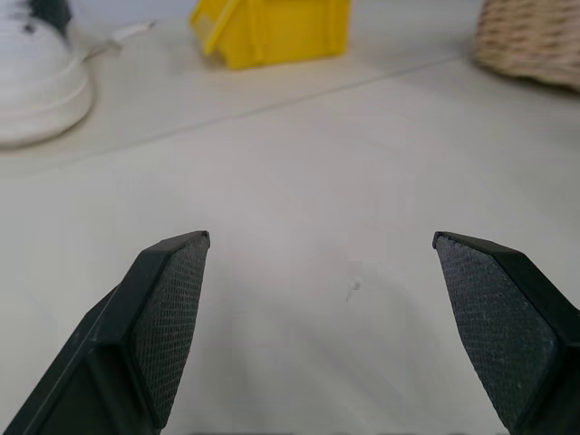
Operator: Tell me which of point <496, 315> and point <320, 304> sits nearer to the lens.
Robot: Point <496, 315>
Operator: What distance is point <137, 305> from the camera at?
Robot: 63 mm
Operator: Which of these two is further from the camera: point <138, 323>, point <294, 291>?
Robot: Point <294, 291>
Operator: Let me know the depth of point <542, 385>.
Robot: 61 mm
Operator: From this vantage point, how far off is point <563, 340>?
Robot: 59 mm
Operator: Point <542, 385> is how far from point <563, 340>?
Robot: 9 mm
